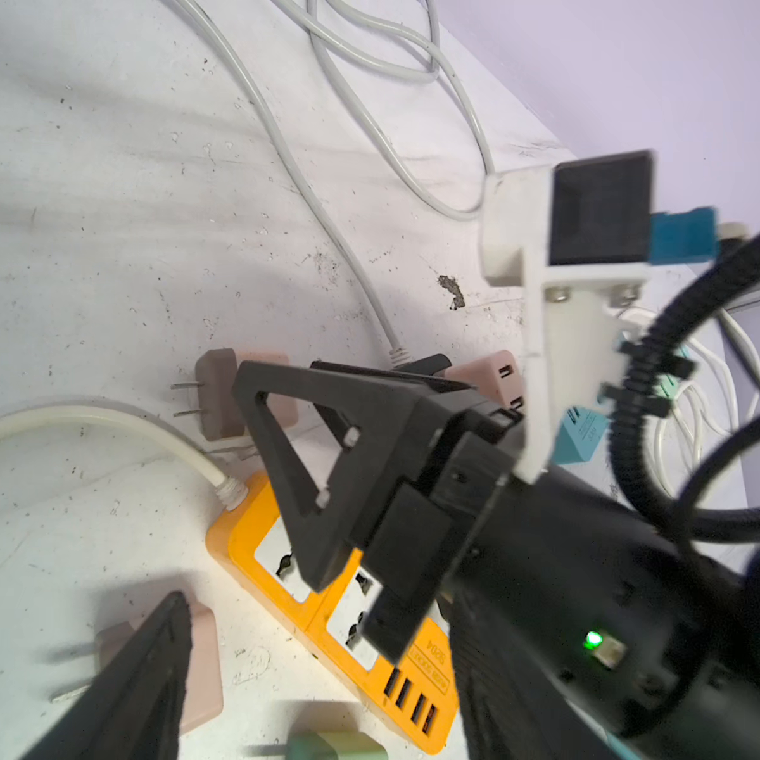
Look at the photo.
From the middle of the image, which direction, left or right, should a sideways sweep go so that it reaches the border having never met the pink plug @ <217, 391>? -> right
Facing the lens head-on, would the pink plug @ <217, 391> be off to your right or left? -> right
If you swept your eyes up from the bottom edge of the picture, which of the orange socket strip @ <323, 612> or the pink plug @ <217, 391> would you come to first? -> the orange socket strip
